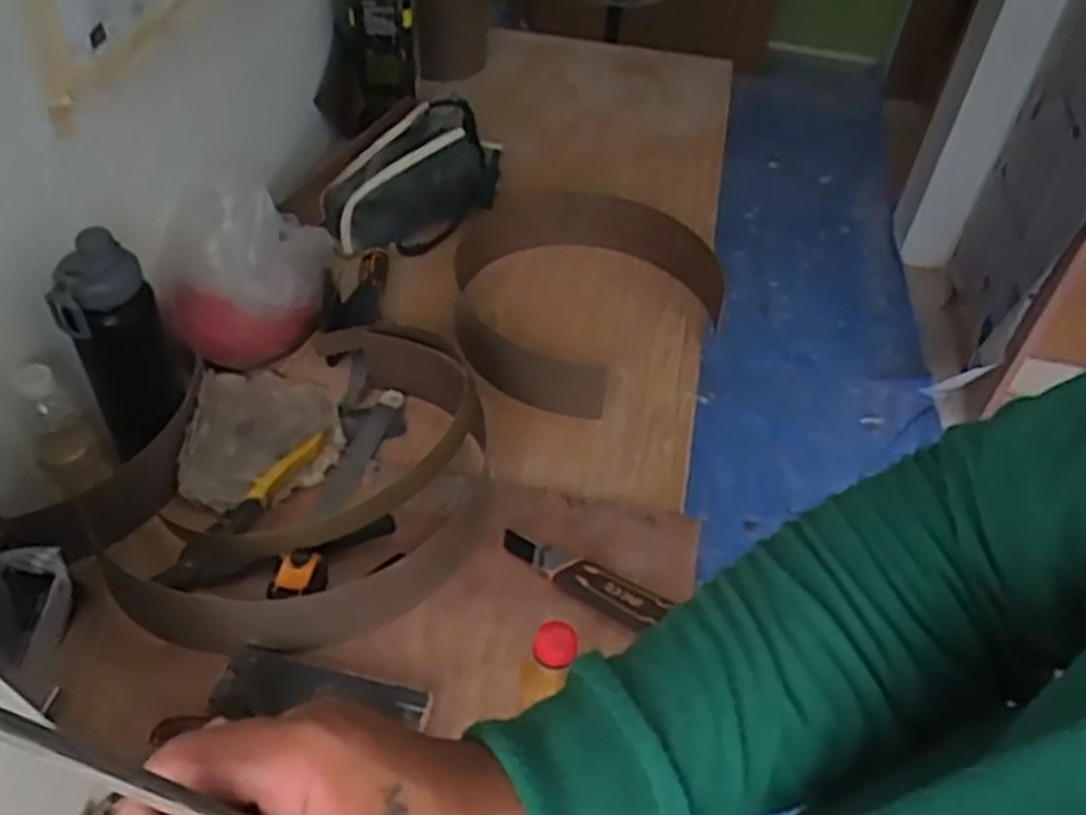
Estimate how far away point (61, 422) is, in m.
0.820
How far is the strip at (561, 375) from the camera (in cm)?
113.1
